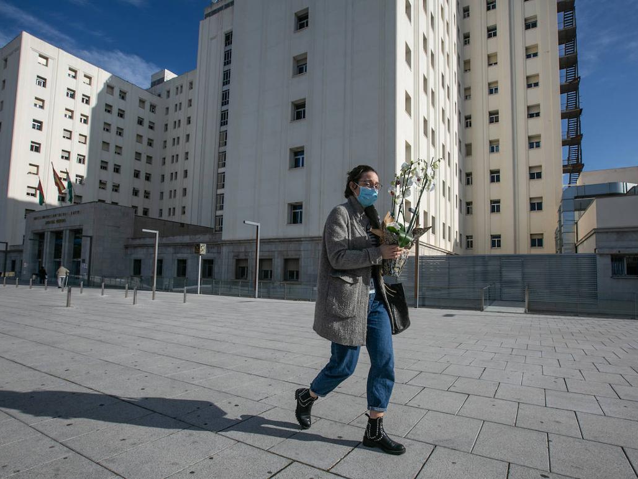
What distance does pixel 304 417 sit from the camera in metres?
2.99

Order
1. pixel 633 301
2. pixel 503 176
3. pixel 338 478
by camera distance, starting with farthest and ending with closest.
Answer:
1. pixel 503 176
2. pixel 633 301
3. pixel 338 478

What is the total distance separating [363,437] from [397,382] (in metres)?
1.67

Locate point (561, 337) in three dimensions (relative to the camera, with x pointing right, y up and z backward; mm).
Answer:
(5289, -2136, -8158)

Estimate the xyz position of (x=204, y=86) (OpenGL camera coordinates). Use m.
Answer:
(-16.05, 21.52, -55.26)

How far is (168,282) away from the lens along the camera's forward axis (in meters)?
27.5

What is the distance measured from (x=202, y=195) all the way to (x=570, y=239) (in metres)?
44.0

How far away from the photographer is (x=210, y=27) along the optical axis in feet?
182

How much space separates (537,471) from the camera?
7.71ft

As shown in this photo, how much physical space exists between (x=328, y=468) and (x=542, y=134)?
38569mm

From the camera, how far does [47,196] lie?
162ft

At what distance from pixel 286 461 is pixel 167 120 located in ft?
222

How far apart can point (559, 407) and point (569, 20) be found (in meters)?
46.6

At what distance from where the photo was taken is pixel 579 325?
1063 centimetres

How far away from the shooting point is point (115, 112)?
57.2m

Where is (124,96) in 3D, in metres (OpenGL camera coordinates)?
(-28.64, 21.15, -58.44)

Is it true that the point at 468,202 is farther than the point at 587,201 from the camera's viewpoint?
Yes

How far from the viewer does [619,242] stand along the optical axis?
1764cm

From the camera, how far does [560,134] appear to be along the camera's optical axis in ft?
108

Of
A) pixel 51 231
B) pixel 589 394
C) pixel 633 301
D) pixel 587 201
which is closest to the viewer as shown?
pixel 589 394

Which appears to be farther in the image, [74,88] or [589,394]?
[74,88]

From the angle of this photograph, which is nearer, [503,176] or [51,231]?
[503,176]

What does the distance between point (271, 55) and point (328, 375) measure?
29.7m
